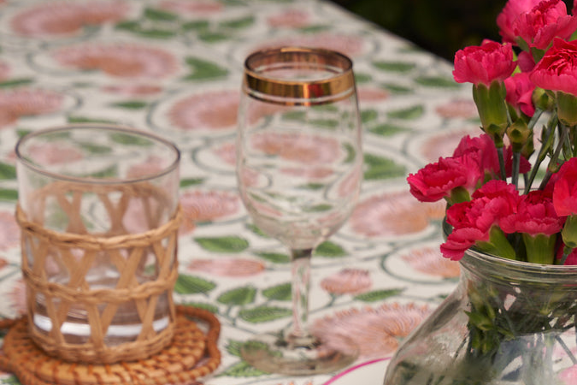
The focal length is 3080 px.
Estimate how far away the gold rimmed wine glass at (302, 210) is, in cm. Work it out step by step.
Edges: (300, 46), (300, 374)
Physical size ≈ 17.9 cm
Size in the image = 374 − 46 = 328 px
Depth = focal length × physical size / size in the image = 3080 × 17.9 / 328 = 168.1 cm
